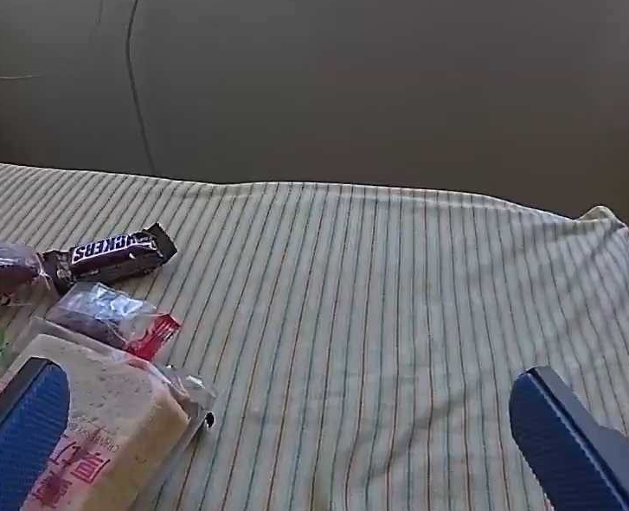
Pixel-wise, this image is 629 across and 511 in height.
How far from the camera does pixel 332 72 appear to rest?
68.7 cm

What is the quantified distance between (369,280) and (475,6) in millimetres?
488

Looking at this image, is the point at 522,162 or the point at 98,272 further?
the point at 522,162

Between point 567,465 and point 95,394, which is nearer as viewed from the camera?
point 567,465

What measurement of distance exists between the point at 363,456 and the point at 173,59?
61.6 centimetres

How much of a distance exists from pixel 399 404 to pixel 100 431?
0.469 feet

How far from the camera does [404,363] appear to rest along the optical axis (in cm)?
27.8

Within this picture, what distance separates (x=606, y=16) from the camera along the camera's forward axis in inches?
24.41

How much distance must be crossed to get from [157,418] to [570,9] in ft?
2.357

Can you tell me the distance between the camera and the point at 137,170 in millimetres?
785

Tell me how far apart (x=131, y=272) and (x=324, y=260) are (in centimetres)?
12.3

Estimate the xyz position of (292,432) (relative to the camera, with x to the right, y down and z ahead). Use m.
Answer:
(-0.009, 0.084, 0.241)

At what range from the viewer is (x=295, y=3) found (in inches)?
25.01

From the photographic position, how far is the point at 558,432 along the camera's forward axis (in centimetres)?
8.4

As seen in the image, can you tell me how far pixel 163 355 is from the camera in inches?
10.81

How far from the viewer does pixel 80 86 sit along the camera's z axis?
711 mm

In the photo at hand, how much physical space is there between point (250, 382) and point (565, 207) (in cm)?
71.9

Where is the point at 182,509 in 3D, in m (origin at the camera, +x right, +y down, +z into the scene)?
(-0.054, 0.108, 0.202)

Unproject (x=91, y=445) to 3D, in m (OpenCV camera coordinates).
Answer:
(-0.081, 0.072, 0.176)

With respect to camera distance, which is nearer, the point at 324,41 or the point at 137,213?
the point at 137,213

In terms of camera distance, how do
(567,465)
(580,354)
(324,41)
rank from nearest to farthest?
(567,465) → (580,354) → (324,41)

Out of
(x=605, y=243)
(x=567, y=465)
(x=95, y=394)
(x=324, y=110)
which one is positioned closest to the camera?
(x=567, y=465)

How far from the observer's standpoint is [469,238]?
1.213ft
